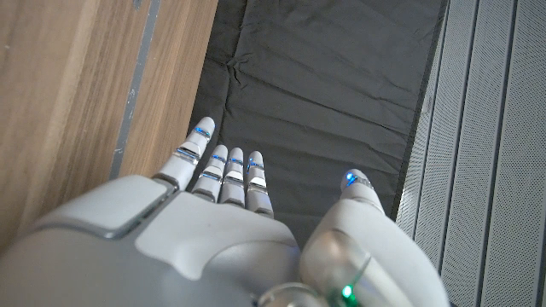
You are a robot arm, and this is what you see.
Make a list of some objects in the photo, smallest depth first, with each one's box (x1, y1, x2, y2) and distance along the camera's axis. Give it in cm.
- brown wooden panel: [120, 0, 217, 176]; 30.4 cm
- black fabric sheet: [190, 0, 442, 246]; 68.3 cm
- grey perforated metal panel: [441, 0, 514, 307]; 112.2 cm
- grey perforated metal panel: [415, 0, 476, 268]; 131.4 cm
- grey perforated metal panel: [396, 18, 445, 239]; 147.8 cm

